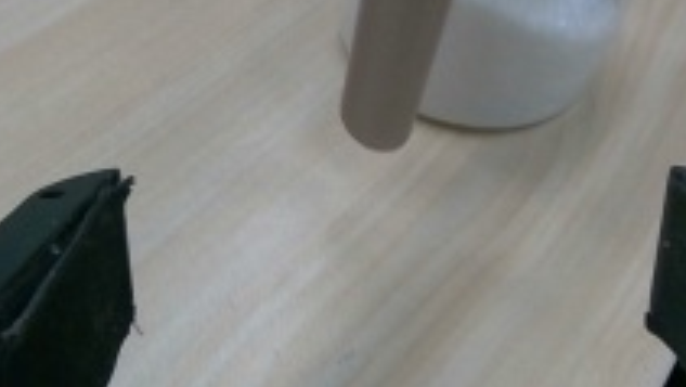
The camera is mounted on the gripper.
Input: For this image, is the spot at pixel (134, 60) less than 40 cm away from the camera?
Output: Yes
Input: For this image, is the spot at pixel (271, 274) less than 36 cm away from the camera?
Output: Yes
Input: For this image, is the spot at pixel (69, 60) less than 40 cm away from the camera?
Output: Yes
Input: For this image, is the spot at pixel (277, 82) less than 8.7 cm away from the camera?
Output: No
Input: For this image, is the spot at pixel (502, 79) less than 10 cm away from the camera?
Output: No
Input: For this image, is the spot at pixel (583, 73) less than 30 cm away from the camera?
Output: Yes
